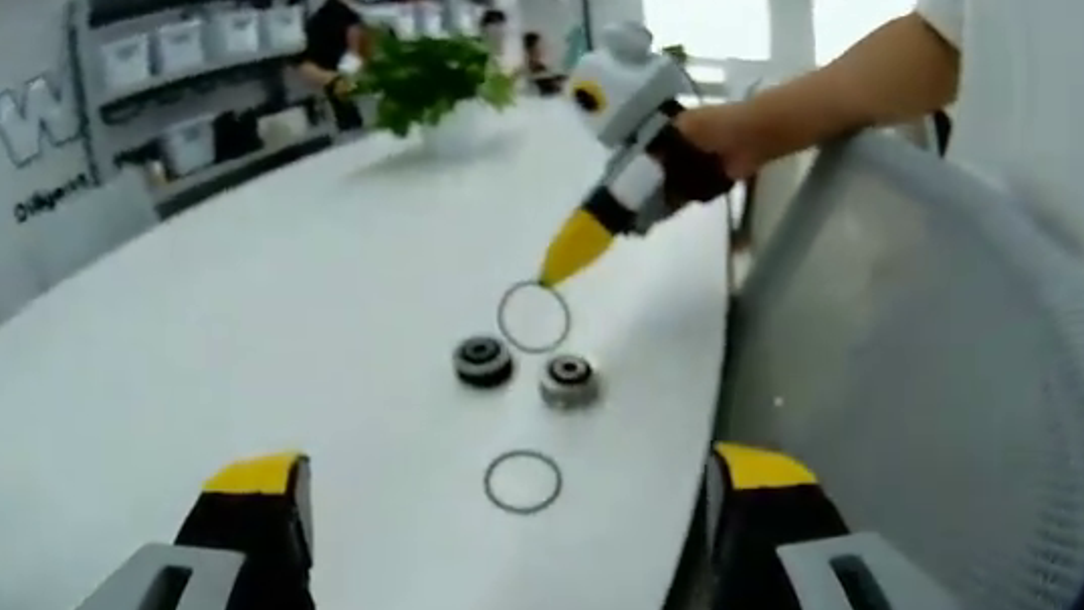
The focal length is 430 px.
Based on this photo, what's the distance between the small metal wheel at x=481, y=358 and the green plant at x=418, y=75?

It's about 27.7 inches.

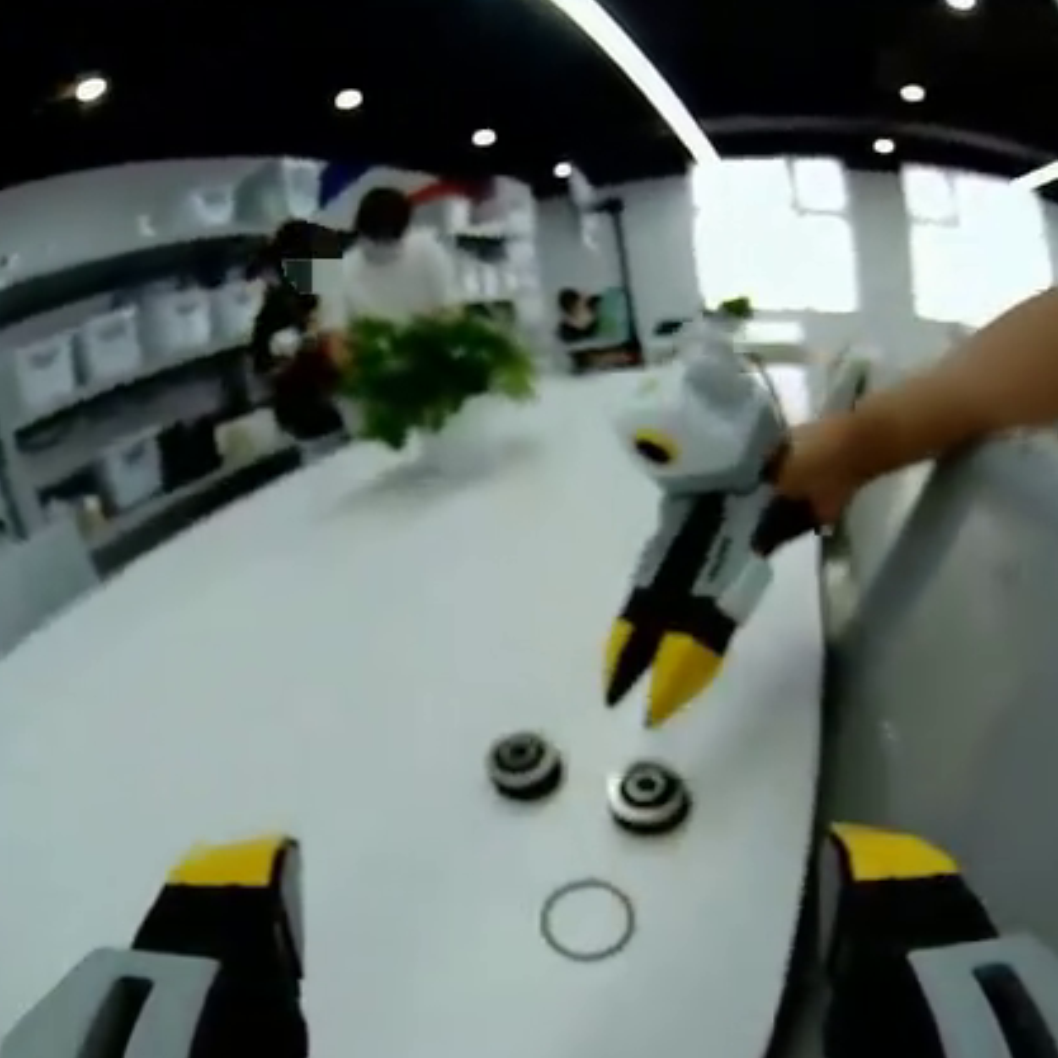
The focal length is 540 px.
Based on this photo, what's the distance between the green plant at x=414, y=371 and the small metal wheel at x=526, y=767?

It's about 28.0 inches.

